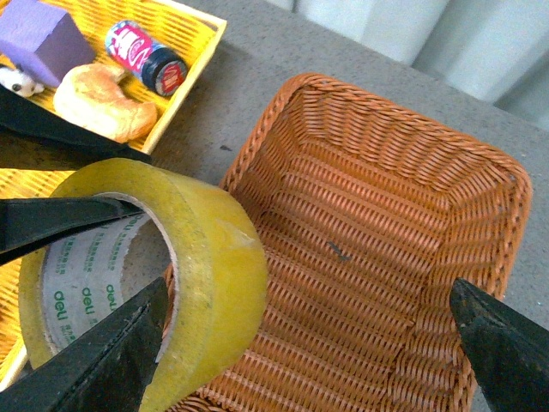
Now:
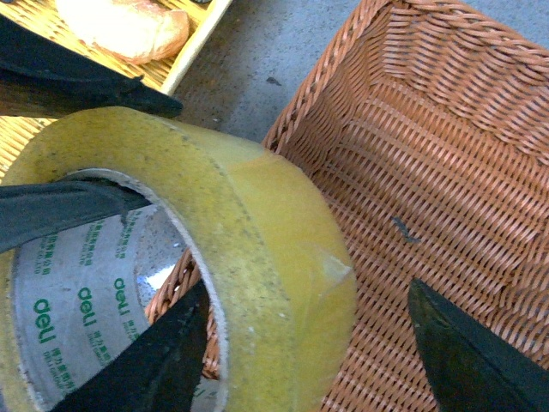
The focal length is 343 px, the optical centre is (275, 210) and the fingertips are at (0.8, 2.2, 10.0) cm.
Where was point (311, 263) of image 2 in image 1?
[225, 231]
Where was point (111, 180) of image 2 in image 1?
[112, 198]
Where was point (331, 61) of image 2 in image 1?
[262, 129]
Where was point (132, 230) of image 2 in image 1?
[119, 249]
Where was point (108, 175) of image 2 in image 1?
[110, 195]
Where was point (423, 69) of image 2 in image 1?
[336, 130]
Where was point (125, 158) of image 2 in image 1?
[120, 184]
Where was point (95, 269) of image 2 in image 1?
[94, 275]
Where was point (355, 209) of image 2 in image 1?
[297, 238]
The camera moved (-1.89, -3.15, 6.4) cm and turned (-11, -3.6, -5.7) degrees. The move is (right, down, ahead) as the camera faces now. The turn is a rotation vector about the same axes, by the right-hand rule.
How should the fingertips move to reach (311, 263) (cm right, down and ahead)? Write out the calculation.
In image 1: (225, 231)
Lens distortion: small
Without the rotation = (225, 231) rotated by (11, 3.6, 5.7) degrees = (248, 161)
Parallax in y = 161 − 263 = -102 px
Pixels from centre = 161 − 210 = -49 px
Depth = (focal length × move down − pixels from centre × move ahead) ÷ parallax = (343 × (-3.15) − (-49) × 6.4) ÷ (-102) = (-1080.45 − (-313.6)) ÷ (-102) = -766.85 ÷ (-102) = 7.5 cm
Right of the camera = (x − centre x) × depth ÷ focal length = (311 − 275) × 7.5 ÷ 343 = 0.8 cm
Down from the camera = (y − centre y) × depth ÷ focal length = (263 − 210) × 7.5 ÷ 343 = 1.2 cm
Offset = (right, down, depth) − fingertips = (0.8, 1.2, 7.5) − (0.8, 2.2, 10.0) = (0.0, -1.0, -2.5) cm
If I closed now, would that point be between the fingertips? no
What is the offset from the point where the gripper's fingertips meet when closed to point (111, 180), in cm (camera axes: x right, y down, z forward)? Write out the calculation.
In image 1: (112, 198)
Lens distortion: small
Without the rotation = (112, 198) rotated by (11, 3.6, 5.7) degrees = (139, 117)
Parallax in y = 117 − 180 = -63 px
Pixels from centre = 117 − 210 = -93 px
Depth = (focal length × move down − pixels from centre × move ahead) ÷ parallax = (343 × (-3.15) − (-93) × 6.4) ÷ (-63) = (-1080.45 − (-595.2)) ÷ (-63) = -485.25 ÷ (-63) = 7.7 cm
Right of the camera = (x − centre x) × depth ÷ focal length = (111 − 275) × 7.7 ÷ 343 = -3.7 cm
Down from the camera = (y − centre y) × depth ÷ focal length = (180 − 210) × 7.7 ÷ 343 = -0.7 cm
Offset = (right, down, depth) − fingertips = (-3.7, -0.7, 7.7) − (0.8, 2.2, 10.0) = (-4.5, -2.9, -2.3) cm
If I closed now, would that point be between the fingertips? no
